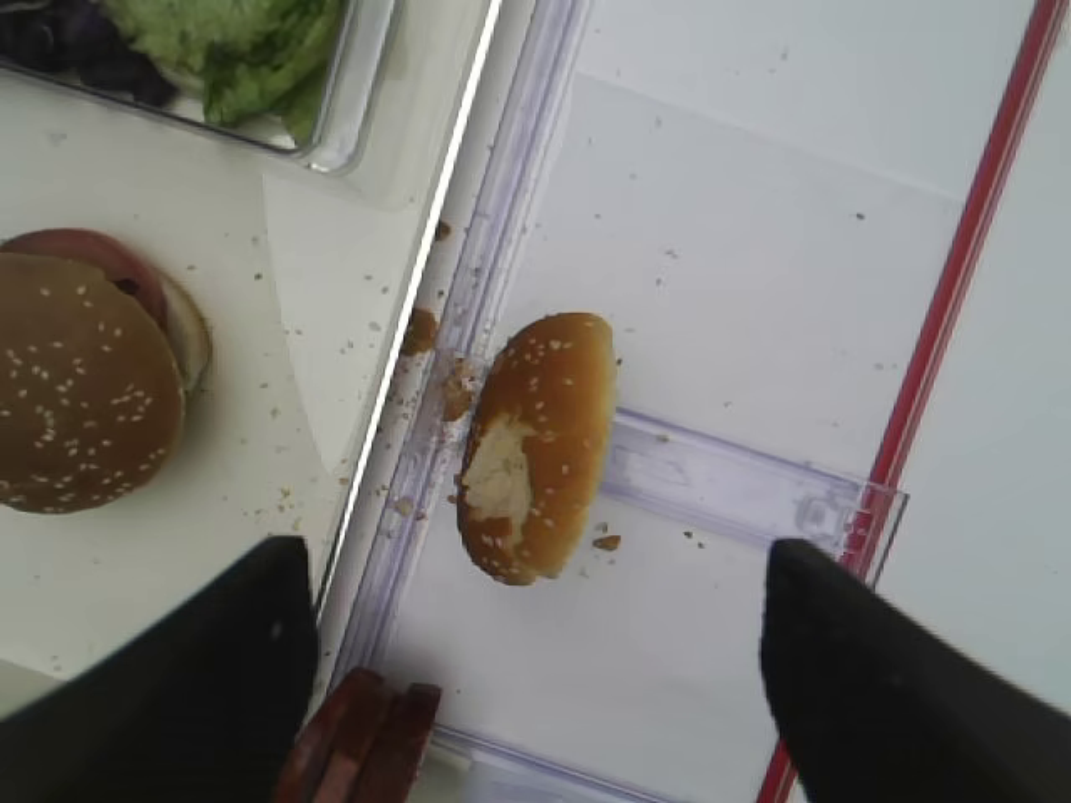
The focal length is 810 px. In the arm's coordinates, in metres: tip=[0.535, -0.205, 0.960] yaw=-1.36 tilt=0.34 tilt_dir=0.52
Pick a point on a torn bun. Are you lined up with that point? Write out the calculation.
Torn bun: at (531, 445)
Spot straight below the gripper: (577, 472)
Gap right in the image ≈ -0.014 m
Gap up in the image ≈ 0.007 m
Image right, in the arm's axes = (cos(yaw), sin(yaw)) = (cos(-1.36), sin(-1.36)) = (0.209, -0.978)
Image up, in the arm's axes = (-sin(yaw), cos(yaw)) = (0.978, 0.209)
Move = gap right × image right + gap up × image up = -0.014 × (0.209, -0.978) + 0.007 × (0.978, 0.209) = (0.004, 0.015) m
Target = tip + move = (0.535, -0.205) + (0.004, 0.015) = (0.539, -0.190) m
Distance to move = √(0.004² + 0.015²) = 0.016 m
Lined up (within 0.02 m)? 0.016 < 0.02, so yes
